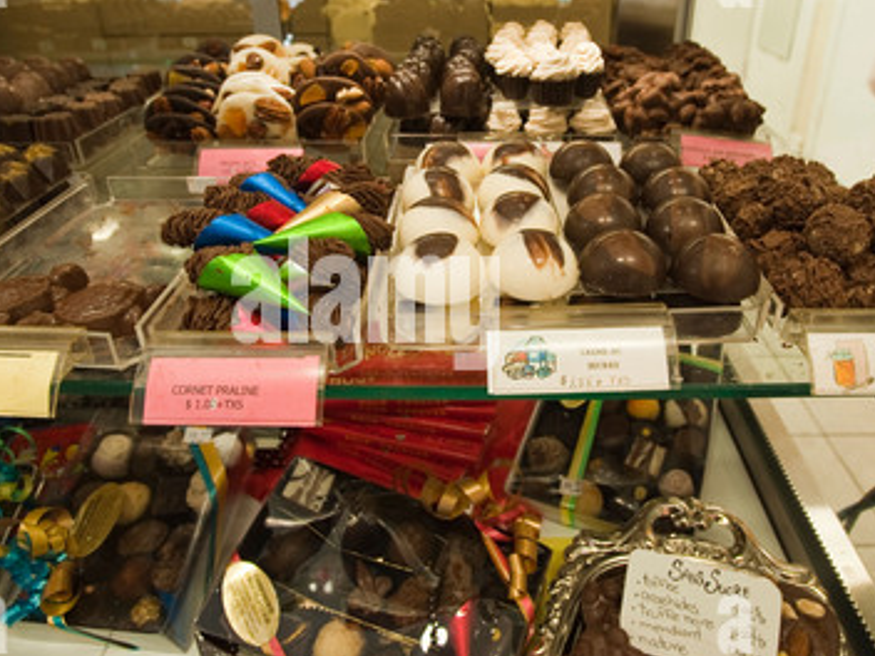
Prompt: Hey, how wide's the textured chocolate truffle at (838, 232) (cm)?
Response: 3.5 cm

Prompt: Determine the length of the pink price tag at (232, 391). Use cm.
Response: 8.2 cm

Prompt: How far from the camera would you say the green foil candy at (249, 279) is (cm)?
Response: 49.9 cm

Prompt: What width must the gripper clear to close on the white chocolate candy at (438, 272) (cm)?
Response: 4.5 cm

